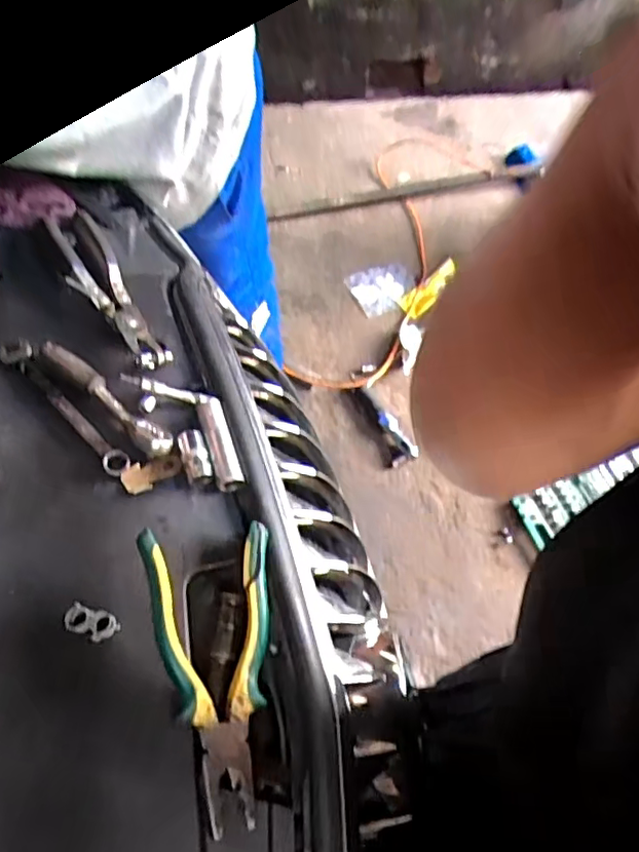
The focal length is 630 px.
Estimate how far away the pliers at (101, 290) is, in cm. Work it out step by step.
Opposite edges: (70, 218), (156, 369)
Real size parallel to the image plane ≈ 16.1 cm
Apparent size = √((156 - 70)² + (369 - 218)²) = 174 px
Depth = focal length × real size / apparent size = 630 × 16.1 / 174 = 58.3 cm
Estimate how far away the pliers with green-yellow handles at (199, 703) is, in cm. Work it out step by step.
Opposite edges: (257, 522), (215, 839)
Real size parallel to the image plane ≈ 21.2 cm
Apparent size = √((257 - 215)² + (839 - 522)²) = 320 px
Depth = focal length × real size / apparent size = 630 × 21.2 / 320 = 41.7 cm
